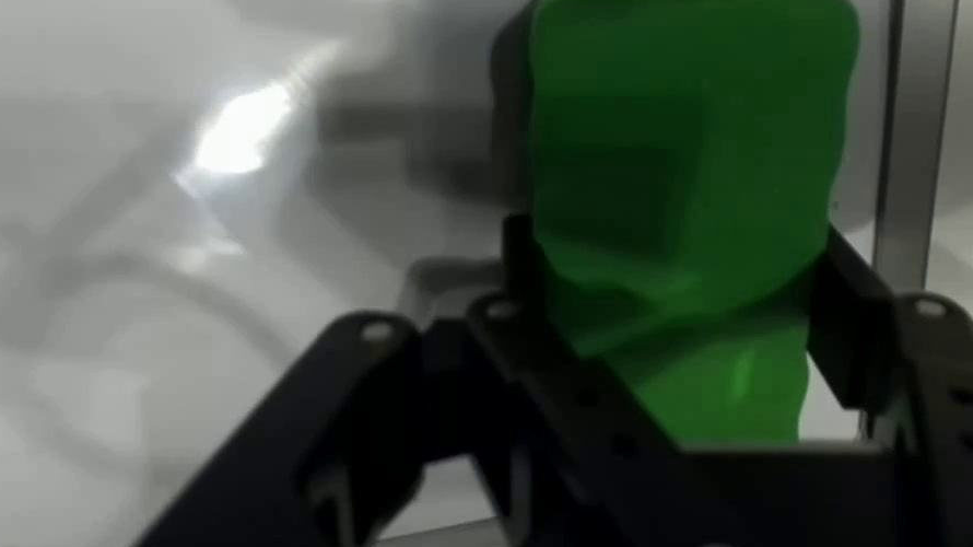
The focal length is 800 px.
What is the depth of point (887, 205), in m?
0.185
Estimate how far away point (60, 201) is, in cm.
15.8
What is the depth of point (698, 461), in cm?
9.3
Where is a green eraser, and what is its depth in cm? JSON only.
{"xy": [691, 69], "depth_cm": 13.7}
